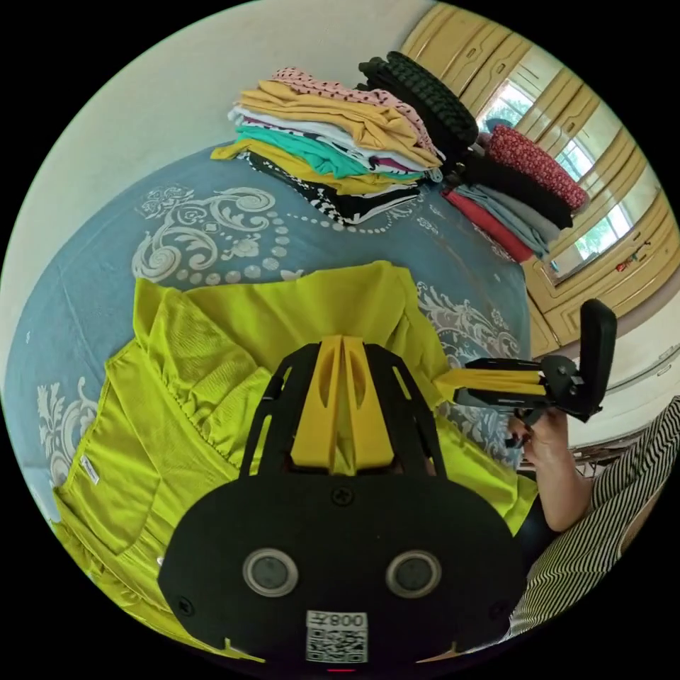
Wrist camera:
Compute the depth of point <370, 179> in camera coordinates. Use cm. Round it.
30

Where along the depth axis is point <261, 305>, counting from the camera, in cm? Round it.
25

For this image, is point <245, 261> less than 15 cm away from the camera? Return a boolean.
false

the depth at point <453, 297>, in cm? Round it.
39

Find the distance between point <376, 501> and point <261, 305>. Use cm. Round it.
26

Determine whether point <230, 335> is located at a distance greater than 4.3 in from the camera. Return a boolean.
true

